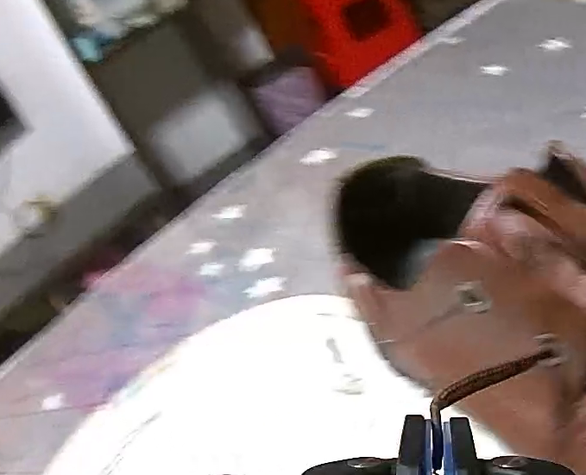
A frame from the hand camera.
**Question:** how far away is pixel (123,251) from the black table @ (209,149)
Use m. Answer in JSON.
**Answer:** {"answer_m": null}

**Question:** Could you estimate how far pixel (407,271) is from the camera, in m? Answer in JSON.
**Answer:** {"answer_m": 0.31}

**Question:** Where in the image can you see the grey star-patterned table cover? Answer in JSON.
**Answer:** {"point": [576, 58]}

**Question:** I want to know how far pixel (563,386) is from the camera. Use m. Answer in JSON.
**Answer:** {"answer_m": 0.18}

